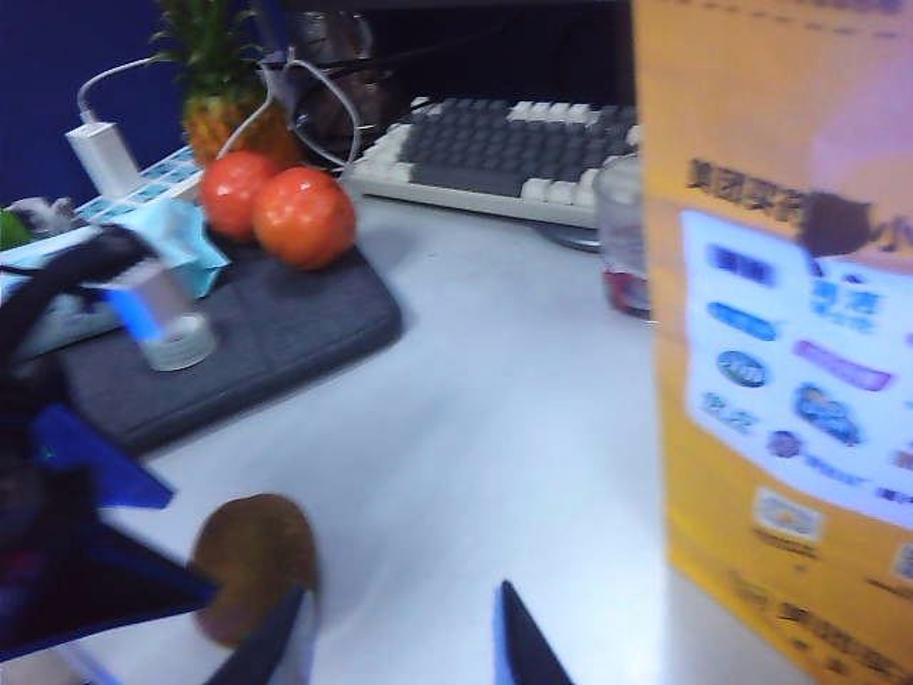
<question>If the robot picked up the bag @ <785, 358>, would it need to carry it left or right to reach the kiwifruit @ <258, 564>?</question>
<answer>left</answer>
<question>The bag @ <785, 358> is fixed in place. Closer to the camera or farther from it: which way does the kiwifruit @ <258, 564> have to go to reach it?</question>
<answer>closer</answer>
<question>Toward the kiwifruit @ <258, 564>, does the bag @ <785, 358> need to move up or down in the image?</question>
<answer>down</answer>
